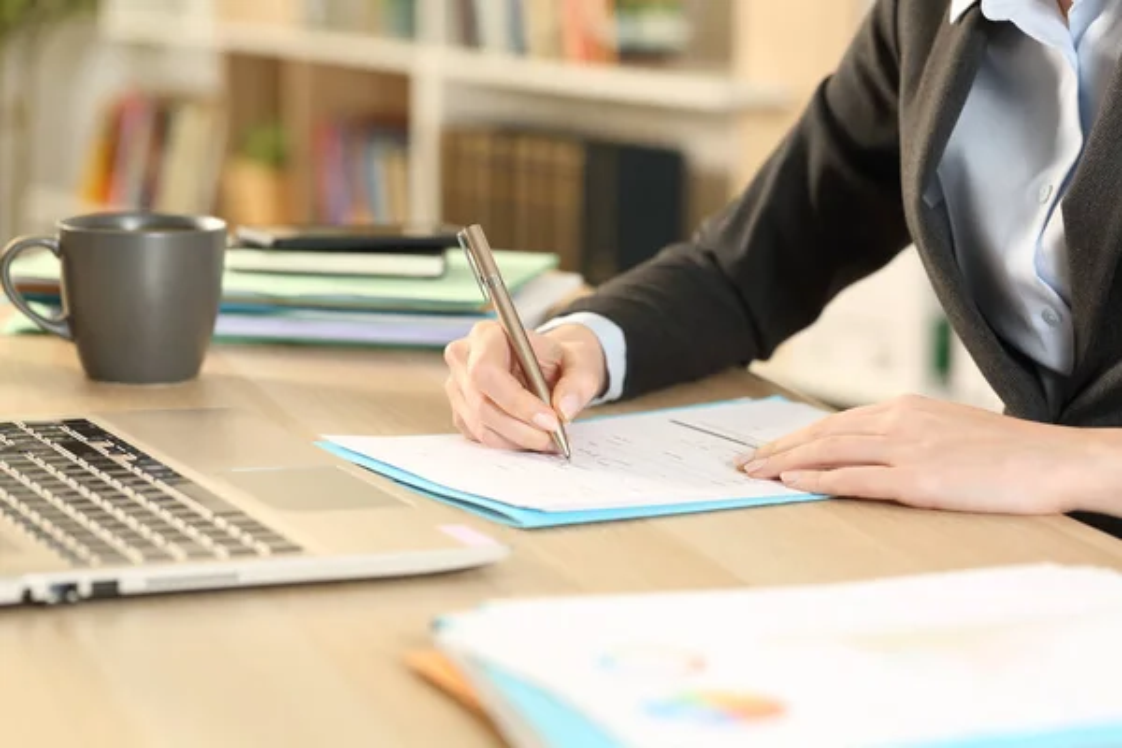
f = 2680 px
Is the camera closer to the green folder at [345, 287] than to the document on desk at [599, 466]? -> nope
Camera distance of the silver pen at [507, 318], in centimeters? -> ~146.2 cm
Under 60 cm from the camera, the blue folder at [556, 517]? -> nope
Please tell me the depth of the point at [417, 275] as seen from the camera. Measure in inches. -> ~70.4 in
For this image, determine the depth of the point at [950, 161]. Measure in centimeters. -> ~168.9 cm
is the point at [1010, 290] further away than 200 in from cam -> nope
